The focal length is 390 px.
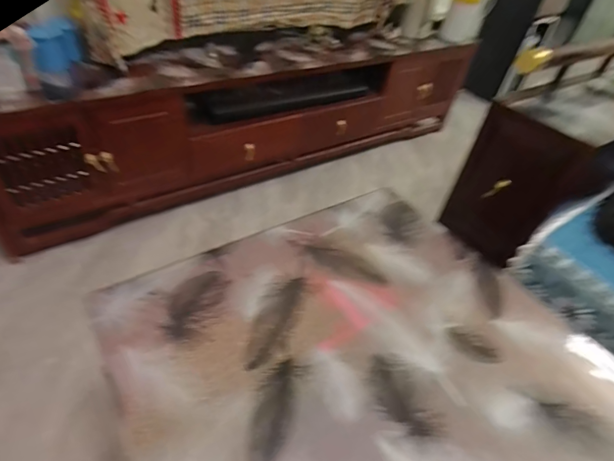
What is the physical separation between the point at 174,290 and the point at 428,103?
73.22 inches

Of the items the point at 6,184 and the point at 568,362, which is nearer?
the point at 568,362

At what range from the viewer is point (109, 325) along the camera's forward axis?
1.827ft

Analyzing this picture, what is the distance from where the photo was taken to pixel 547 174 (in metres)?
0.921

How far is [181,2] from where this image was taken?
124.8 cm

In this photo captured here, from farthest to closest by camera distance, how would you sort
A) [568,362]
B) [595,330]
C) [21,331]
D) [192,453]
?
[21,331] → [595,330] → [568,362] → [192,453]

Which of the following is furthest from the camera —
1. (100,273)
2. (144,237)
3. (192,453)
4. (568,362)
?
(144,237)

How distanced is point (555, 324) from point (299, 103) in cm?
116.3

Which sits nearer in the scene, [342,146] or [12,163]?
[12,163]

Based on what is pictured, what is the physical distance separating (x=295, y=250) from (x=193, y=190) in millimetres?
818

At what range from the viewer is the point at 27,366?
95.1 centimetres

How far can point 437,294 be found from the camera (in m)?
0.721

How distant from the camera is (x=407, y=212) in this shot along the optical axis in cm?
89.4

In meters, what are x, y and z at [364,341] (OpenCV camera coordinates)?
(0.090, 0.177, 0.620)

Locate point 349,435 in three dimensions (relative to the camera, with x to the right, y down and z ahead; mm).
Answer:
(54, 269, 508)

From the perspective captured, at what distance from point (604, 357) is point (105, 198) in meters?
1.299

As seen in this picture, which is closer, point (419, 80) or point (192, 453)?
point (192, 453)

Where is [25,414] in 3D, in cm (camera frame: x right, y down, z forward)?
(-67.6, 43.9, 88.2)

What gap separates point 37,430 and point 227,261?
662mm

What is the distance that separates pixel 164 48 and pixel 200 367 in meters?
1.135

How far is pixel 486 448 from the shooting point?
20.67 inches

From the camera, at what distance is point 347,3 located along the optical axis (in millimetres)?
1626

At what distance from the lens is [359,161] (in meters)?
1.873
